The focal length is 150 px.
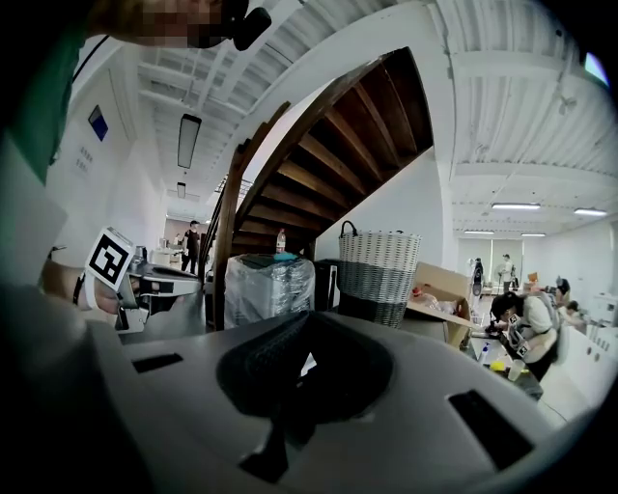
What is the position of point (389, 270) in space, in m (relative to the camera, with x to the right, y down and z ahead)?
(0.305, 0.110, 0.520)

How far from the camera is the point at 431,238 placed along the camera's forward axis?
4.539ft

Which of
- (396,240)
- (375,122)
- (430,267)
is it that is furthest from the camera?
(430,267)

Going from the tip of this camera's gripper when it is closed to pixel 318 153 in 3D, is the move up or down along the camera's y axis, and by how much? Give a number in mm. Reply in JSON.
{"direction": "up", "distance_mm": 798}

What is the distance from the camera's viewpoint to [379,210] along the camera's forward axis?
5.780ft

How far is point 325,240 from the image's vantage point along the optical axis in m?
2.299

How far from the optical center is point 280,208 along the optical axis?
171.4 cm

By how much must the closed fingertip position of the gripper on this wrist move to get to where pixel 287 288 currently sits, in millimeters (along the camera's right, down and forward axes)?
(-150, 250, 825)

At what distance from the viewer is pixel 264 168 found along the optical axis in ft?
3.828

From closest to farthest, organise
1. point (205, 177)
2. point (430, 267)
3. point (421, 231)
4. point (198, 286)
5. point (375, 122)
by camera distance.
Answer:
point (198, 286), point (375, 122), point (430, 267), point (421, 231), point (205, 177)

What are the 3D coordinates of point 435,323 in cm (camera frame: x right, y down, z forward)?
(63.6, 41.6, 54.8)

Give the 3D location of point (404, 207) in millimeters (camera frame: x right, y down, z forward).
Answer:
(1122, -415, 1563)

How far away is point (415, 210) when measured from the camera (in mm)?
1480

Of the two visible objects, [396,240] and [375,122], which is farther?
[375,122]

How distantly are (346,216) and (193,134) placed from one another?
7.125ft

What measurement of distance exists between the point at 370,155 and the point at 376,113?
0.482 metres

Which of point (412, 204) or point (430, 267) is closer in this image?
point (430, 267)

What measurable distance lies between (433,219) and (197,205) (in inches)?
255.71

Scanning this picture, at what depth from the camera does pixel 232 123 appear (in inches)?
54.34

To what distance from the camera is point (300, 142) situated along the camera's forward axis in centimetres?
97.4

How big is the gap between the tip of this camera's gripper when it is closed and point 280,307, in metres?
0.901

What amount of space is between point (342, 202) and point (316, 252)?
960 millimetres

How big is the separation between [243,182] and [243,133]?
619 millimetres

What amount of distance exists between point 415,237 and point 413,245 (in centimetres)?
3.0

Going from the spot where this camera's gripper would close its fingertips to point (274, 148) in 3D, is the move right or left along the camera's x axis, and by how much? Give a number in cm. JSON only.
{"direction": "left", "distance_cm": 32.3}

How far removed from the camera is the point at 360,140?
3.912 feet
